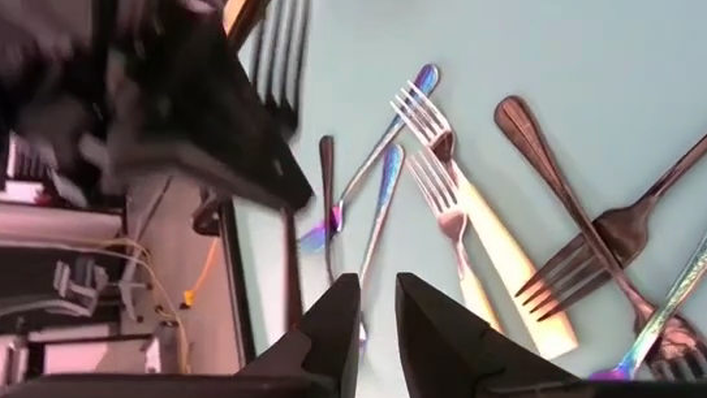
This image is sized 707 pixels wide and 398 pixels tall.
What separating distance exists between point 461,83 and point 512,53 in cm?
3.7

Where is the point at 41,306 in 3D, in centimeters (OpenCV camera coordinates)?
(-239.6, 82.2, 307.0)

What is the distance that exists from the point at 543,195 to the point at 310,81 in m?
0.28

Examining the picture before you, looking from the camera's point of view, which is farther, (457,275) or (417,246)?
(417,246)

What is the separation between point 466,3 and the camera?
0.29 m

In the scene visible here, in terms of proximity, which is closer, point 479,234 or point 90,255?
point 479,234

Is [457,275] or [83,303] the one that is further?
[83,303]

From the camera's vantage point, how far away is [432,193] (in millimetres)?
293

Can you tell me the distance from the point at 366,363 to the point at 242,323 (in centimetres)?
19.7

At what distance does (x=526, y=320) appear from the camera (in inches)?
8.90

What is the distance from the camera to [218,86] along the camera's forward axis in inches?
5.62

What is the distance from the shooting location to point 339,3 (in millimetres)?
412

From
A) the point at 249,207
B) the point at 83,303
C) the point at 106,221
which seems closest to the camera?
the point at 249,207

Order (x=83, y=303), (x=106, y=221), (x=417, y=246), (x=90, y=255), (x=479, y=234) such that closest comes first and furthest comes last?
(x=479, y=234) → (x=417, y=246) → (x=83, y=303) → (x=90, y=255) → (x=106, y=221)

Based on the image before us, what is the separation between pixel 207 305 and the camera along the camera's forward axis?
103.54 inches

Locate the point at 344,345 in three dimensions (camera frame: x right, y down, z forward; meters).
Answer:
(-0.002, 0.024, 0.067)

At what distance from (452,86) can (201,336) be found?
9.092ft

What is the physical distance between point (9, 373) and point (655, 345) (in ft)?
11.19

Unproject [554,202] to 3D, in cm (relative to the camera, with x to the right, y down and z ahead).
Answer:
(10.8, 0.2, 23.1)

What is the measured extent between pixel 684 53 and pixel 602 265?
0.10m

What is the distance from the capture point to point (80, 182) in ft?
0.56

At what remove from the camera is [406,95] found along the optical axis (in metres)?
0.32

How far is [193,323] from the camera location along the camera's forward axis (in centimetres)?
278.8
